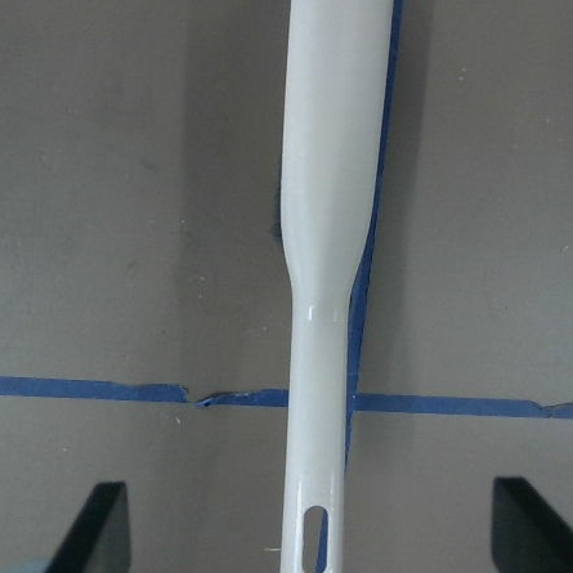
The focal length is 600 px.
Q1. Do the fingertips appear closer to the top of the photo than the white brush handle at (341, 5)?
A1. No.

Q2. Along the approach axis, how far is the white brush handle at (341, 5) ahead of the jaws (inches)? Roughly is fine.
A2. About 3 in, forward only.

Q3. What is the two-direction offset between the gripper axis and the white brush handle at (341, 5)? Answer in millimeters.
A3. Move 17 mm right and 154 mm up.

